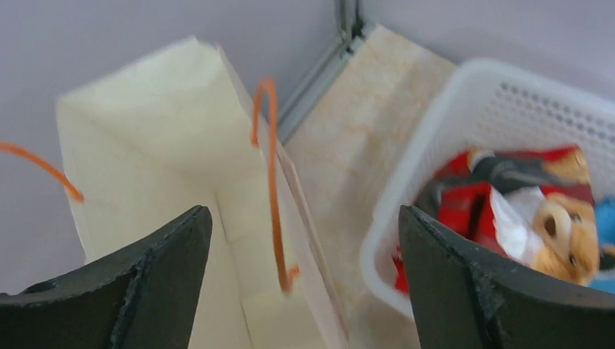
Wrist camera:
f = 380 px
closer one? pixel (566, 161) / pixel (371, 163)
Pixel (566, 161).
closer one? pixel (528, 238) / pixel (14, 121)
Pixel (14, 121).
closer one? pixel (610, 178) / pixel (65, 205)
Pixel (65, 205).
what depth is pixel (438, 121) at
Give it in cm. Round it.
38 centimeters.
